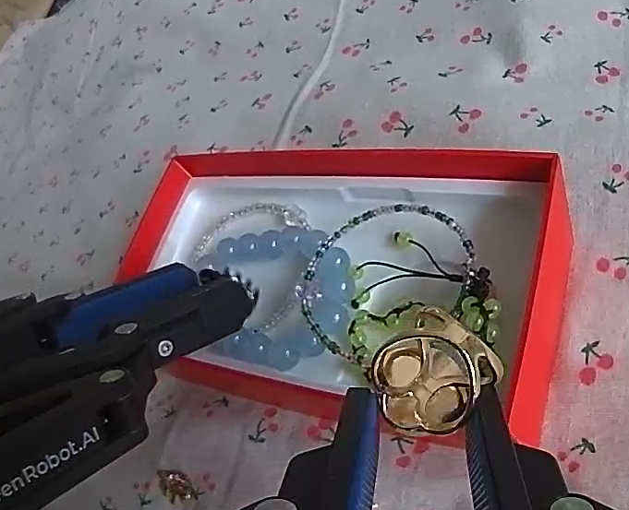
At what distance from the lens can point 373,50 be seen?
0.328 m

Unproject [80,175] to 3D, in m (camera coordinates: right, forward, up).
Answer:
(-0.186, 0.419, 0.061)

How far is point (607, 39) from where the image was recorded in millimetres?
251

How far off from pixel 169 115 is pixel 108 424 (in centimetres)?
30.7

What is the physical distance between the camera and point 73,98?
20.58 inches

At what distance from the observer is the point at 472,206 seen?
194 mm

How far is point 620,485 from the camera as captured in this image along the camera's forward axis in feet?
0.510

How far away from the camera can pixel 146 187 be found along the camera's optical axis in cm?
35.9

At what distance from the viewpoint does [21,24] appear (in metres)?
0.707

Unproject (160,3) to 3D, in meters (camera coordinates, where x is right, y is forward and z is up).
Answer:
(-0.147, 0.465, 0.223)

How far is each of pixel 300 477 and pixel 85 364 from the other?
0.250 feet

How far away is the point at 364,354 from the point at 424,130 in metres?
0.127

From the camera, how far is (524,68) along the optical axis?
26.4cm

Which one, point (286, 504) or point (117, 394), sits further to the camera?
point (117, 394)

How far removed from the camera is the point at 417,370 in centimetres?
12.3

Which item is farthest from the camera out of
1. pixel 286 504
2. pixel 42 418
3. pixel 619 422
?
pixel 619 422

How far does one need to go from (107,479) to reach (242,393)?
9.2 centimetres

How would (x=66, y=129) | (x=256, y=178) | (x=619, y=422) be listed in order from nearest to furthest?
(x=619, y=422), (x=256, y=178), (x=66, y=129)

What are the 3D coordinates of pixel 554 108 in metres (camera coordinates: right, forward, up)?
(0.108, 0.237, 0.068)

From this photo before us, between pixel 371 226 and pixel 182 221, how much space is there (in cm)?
9.8

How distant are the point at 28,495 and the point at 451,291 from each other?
13.9 cm

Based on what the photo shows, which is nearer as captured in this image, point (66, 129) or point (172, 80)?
point (172, 80)

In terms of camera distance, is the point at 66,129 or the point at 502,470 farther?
the point at 66,129
